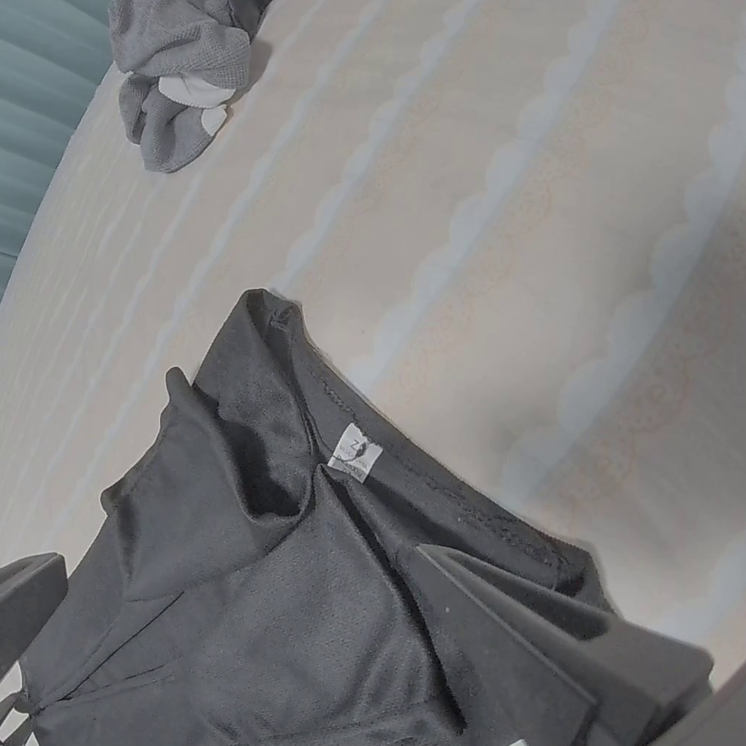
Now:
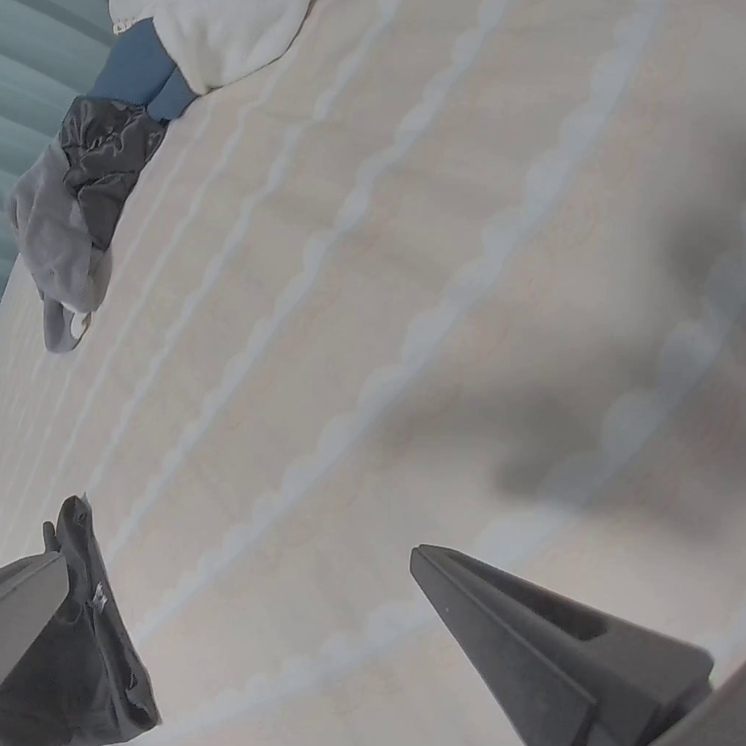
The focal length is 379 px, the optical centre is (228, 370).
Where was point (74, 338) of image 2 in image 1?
[207, 135]
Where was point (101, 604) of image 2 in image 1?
[361, 464]
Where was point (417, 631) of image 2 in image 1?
out of view
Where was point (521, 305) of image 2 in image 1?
out of view
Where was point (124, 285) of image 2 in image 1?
[311, 37]
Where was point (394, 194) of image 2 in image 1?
out of view
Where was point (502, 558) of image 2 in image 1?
out of view
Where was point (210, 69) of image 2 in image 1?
out of view
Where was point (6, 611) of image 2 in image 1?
on the gripper
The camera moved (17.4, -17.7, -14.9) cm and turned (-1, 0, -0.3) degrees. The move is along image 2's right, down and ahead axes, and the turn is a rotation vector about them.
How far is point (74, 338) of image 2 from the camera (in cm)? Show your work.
Match in image 1: (207, 135)
Lens distortion: too large to triangulate
Estimated depth ≈ 45.7 cm
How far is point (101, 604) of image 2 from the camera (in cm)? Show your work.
Match in image 1: (361, 464)
Lens distortion: too large to triangulate
Estimated depth ≈ 30.6 cm
